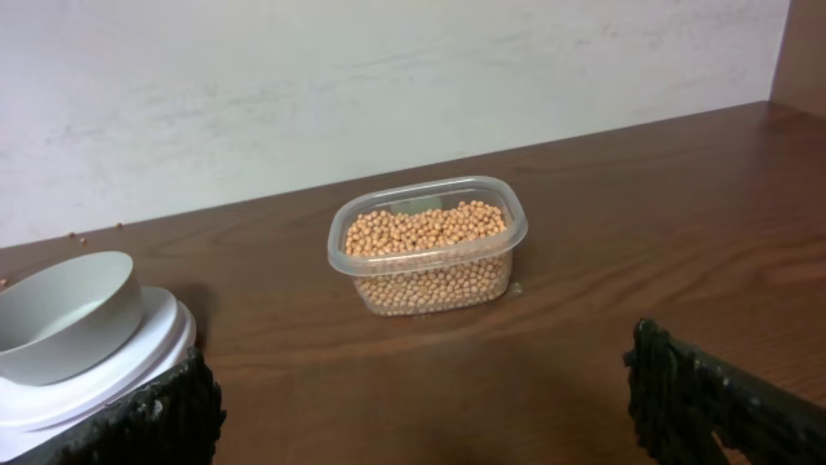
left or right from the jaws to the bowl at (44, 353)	left
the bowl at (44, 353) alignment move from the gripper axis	left by 25 centimetres, down by 12 centimetres
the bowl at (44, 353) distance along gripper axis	15 centimetres
